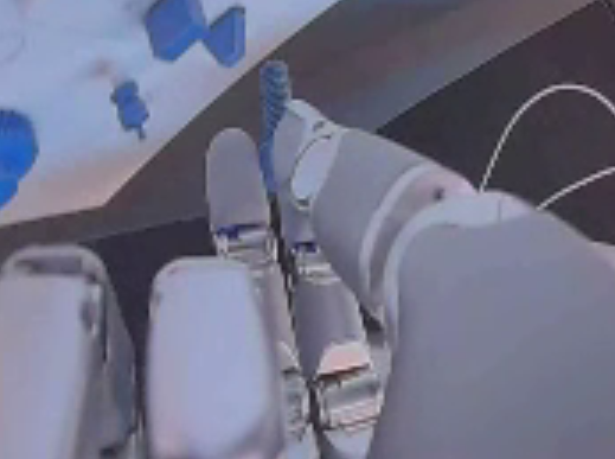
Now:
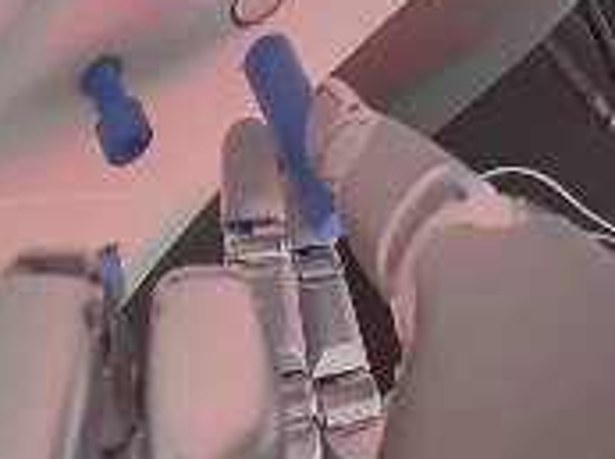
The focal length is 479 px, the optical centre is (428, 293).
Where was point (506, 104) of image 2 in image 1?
[569, 43]
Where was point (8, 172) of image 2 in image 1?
out of view
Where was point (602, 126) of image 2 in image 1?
out of view
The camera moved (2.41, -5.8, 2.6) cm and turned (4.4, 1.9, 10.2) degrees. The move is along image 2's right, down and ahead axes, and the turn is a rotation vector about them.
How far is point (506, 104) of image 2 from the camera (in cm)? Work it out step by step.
Same point in image 1: (569, 43)
Lens distortion: too large to triangulate
Depth ≈ 63.0 cm
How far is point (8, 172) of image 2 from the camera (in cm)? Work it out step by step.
Same point in image 1: out of view, so can't triangulate
Depth ≈ 9.9 cm
